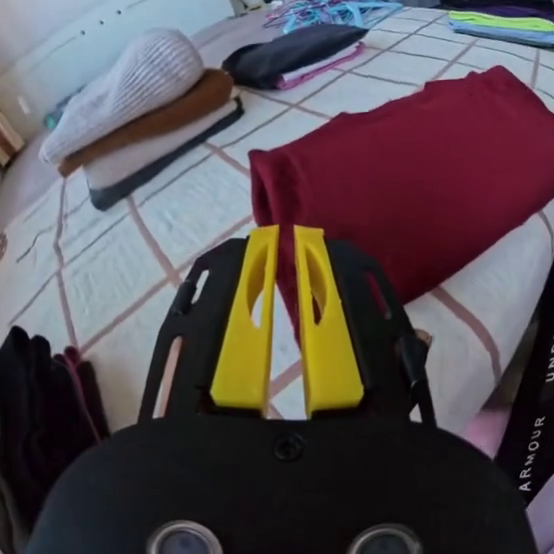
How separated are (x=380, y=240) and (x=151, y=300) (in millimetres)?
324

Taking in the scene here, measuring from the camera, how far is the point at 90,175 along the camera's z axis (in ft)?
1.55

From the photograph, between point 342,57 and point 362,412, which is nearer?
point 362,412

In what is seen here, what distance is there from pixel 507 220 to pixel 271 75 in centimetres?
58.8

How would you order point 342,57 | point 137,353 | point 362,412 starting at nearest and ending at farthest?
point 362,412 < point 137,353 < point 342,57

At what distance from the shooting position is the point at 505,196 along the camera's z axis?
11.36 inches

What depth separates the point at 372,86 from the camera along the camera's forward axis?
20.59 inches

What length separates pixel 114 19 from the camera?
132.3 centimetres

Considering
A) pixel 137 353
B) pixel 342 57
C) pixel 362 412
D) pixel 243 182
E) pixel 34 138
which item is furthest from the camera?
pixel 34 138

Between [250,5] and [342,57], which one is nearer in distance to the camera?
[342,57]

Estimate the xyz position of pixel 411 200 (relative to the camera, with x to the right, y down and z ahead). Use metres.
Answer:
(0.175, -0.095, 0.328)

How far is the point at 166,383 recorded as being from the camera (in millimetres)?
69

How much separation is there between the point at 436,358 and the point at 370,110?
436mm

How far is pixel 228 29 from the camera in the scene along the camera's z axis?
136.9cm

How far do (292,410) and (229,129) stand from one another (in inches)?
22.64

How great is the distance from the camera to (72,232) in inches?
21.94

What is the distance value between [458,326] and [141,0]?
273.8 centimetres

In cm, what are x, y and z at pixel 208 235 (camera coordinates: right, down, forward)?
(-10.6, -6.3, 42.1)

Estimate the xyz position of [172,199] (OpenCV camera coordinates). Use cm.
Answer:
(-20.0, -14.4, 49.5)

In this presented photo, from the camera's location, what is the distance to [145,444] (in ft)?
0.17

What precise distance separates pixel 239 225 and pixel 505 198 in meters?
0.38

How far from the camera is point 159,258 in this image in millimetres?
428

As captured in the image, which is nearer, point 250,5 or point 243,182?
point 243,182
